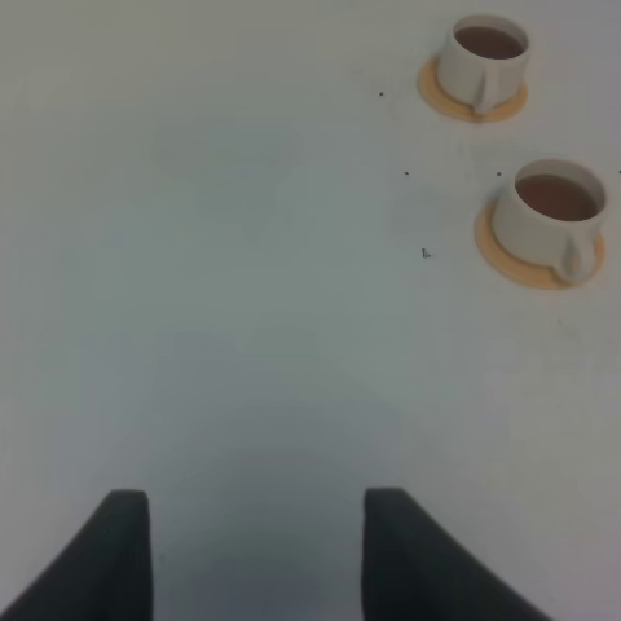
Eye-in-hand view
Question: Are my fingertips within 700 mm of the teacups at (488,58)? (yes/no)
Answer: yes

